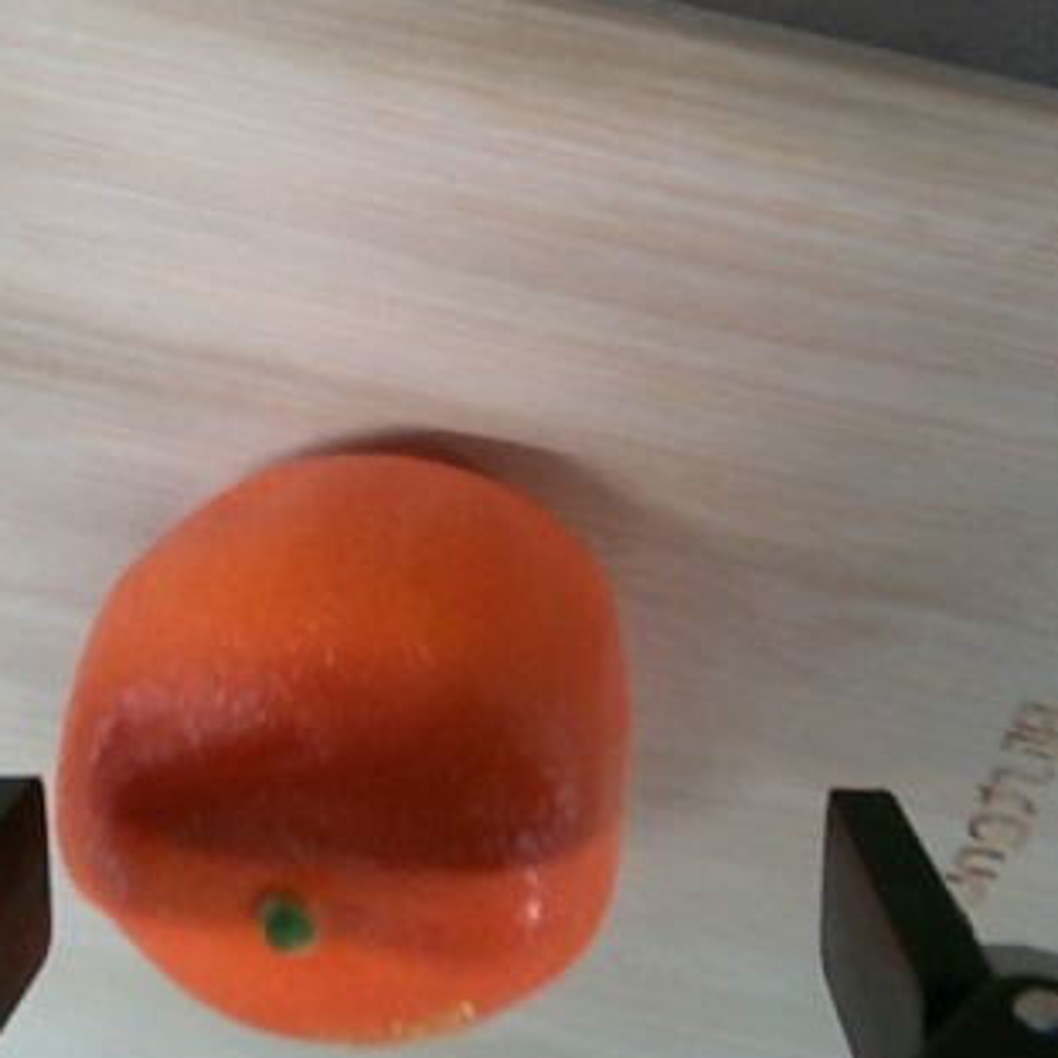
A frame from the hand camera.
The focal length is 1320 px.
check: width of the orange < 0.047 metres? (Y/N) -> N
